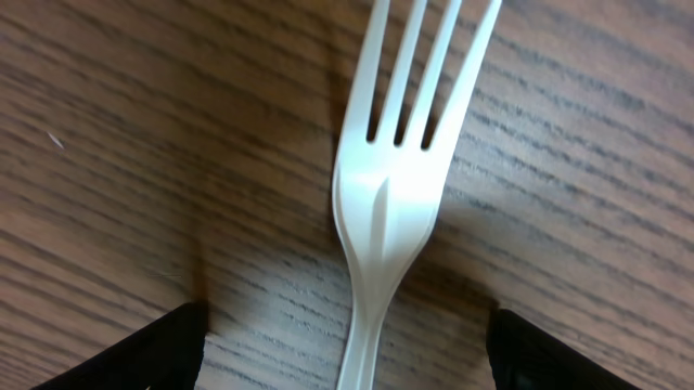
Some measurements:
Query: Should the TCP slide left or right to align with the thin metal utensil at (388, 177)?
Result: Right
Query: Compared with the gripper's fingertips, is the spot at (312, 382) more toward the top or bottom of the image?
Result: Bottom
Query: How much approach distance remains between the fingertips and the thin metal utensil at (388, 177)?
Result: Roughly 10 millimetres
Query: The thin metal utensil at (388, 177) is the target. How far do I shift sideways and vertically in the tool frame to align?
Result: Right: 11 millimetres, up: 38 millimetres
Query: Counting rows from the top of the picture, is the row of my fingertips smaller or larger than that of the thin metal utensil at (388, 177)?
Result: Larger
